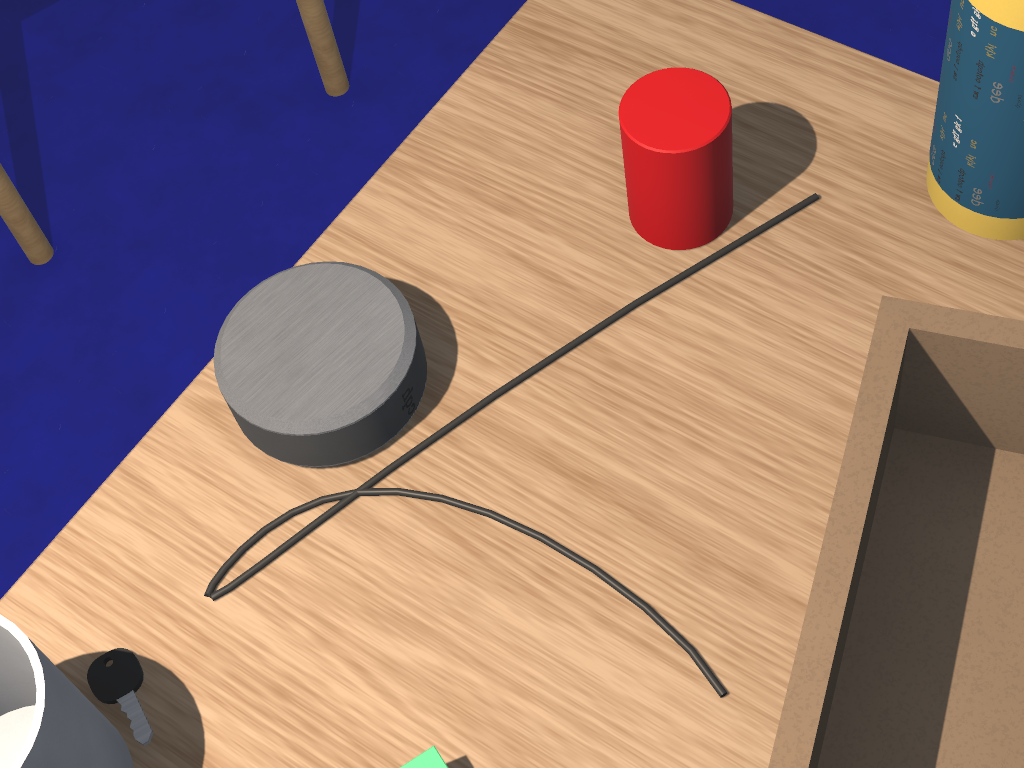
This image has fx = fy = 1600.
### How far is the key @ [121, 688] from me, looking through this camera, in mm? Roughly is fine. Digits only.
620

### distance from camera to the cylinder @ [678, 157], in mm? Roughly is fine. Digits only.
647

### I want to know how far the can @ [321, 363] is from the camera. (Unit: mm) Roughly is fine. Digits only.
650

